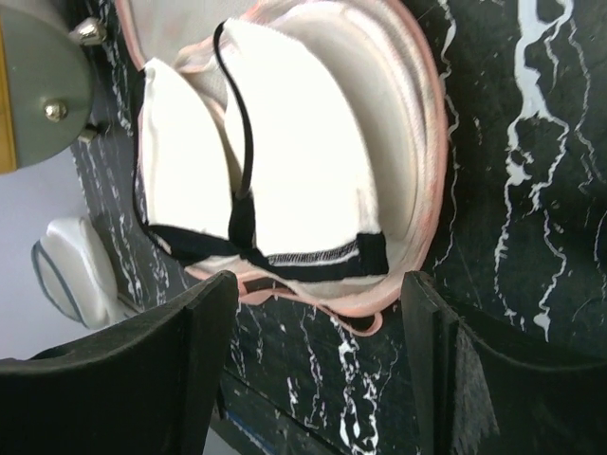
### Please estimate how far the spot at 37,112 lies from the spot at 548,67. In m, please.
0.486 metres

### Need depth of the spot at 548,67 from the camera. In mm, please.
150 millimetres

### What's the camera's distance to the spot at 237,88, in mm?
211 millimetres

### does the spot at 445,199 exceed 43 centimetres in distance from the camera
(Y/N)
N

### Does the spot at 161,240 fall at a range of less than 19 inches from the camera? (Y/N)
Y

